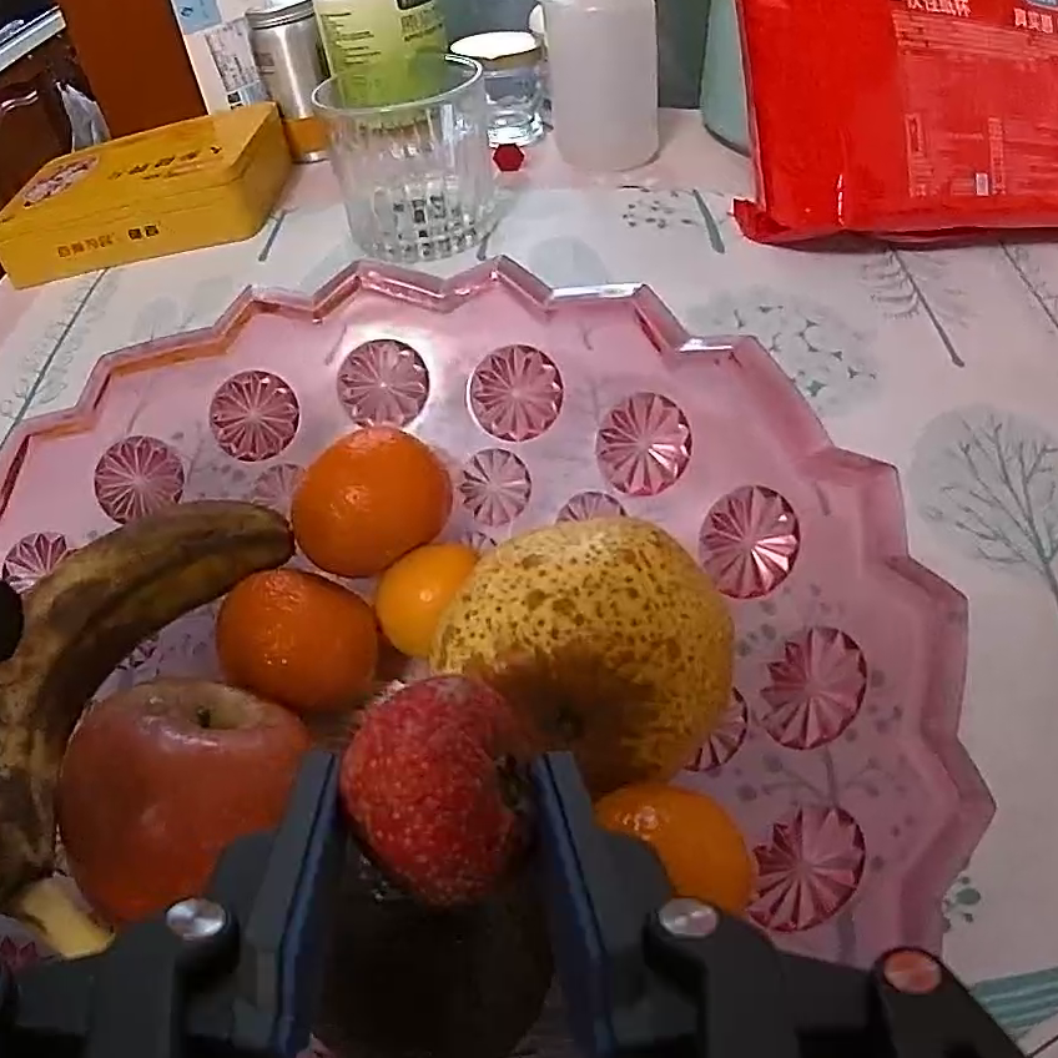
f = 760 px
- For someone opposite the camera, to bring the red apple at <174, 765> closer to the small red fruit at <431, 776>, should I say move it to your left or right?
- left
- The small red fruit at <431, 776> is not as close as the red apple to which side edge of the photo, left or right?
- left
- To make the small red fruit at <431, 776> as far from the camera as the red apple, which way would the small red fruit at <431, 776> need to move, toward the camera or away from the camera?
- away from the camera
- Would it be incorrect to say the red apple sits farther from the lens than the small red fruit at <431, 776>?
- no
